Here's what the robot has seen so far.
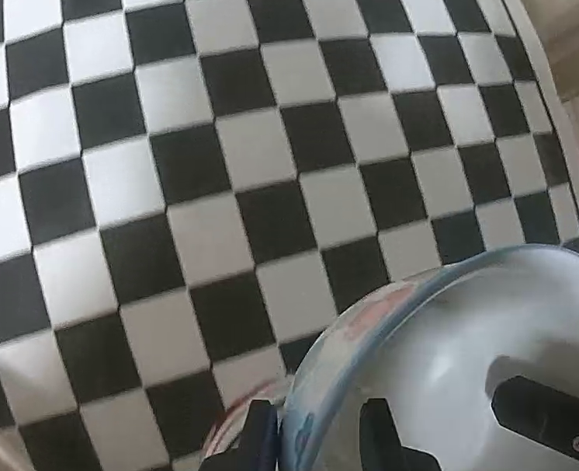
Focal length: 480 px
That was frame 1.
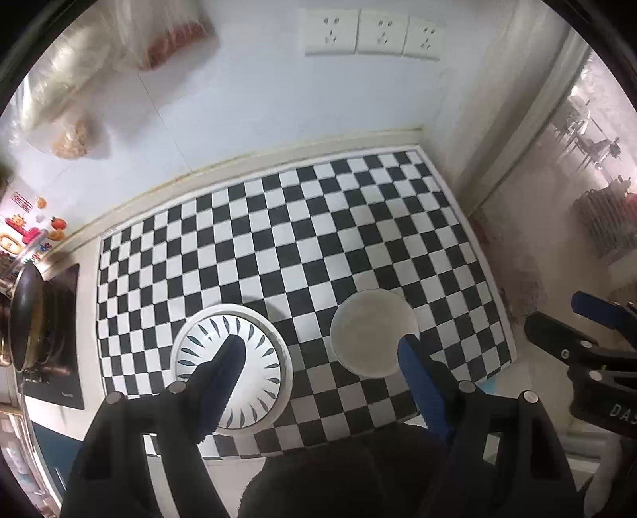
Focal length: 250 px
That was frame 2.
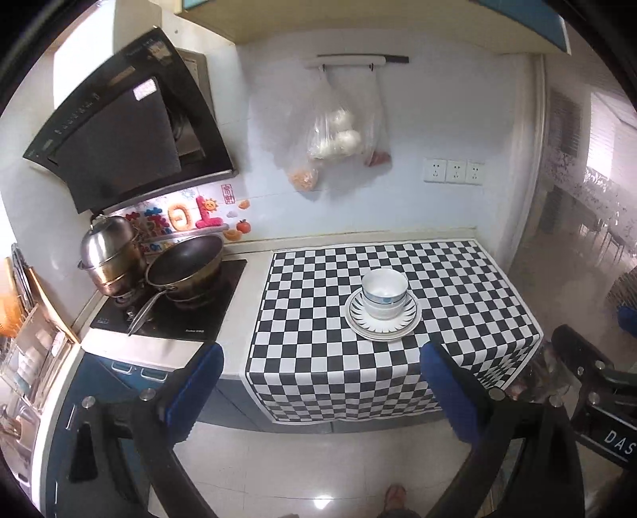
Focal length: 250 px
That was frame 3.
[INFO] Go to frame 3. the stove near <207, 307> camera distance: 73.6 centimeters
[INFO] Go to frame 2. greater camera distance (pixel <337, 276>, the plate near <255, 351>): pixel <337, 276>
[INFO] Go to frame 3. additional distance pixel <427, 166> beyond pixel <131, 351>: 16.2 centimeters
